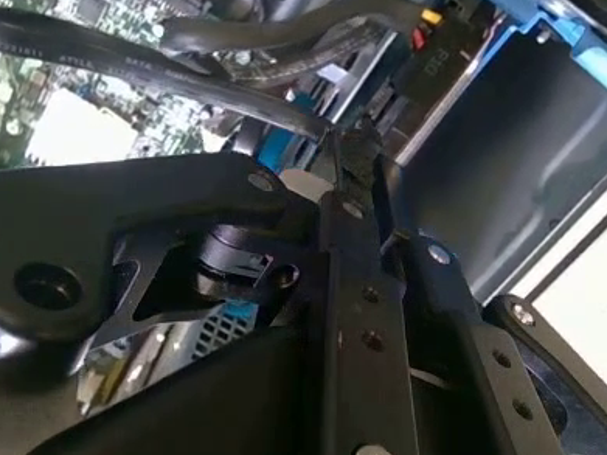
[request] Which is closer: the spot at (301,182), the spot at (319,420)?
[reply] spot at (319,420)
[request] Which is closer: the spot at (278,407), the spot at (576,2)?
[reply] spot at (278,407)
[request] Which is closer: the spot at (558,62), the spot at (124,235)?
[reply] spot at (124,235)
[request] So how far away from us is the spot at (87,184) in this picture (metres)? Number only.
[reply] 0.088
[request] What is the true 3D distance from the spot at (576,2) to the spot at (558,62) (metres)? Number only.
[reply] 0.087
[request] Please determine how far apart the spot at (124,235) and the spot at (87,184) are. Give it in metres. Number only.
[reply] 0.010
